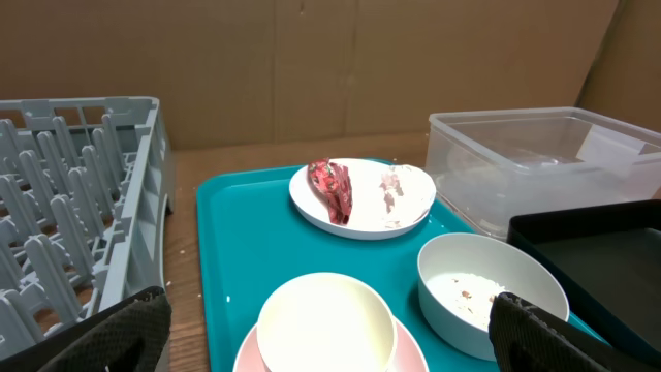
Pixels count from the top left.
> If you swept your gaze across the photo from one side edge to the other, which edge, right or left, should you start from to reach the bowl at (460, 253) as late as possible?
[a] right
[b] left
b
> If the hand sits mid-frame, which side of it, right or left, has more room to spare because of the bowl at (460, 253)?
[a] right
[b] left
b
